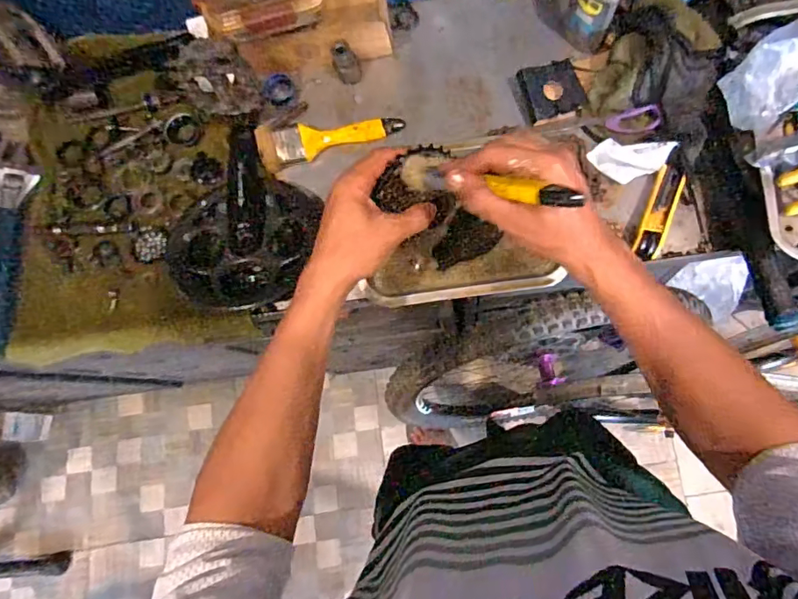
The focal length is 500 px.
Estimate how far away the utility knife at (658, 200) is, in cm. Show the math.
Edges: (676, 153), (637, 257)
Actual span across the line of sight ≈ 13.8 cm
Span in pixels = √((676 − 637)² + (257 − 153)²) = 111 px
Depth = focal length × actual span / span in pixels = 500 × 13.8 / 111 = 62.2 cm
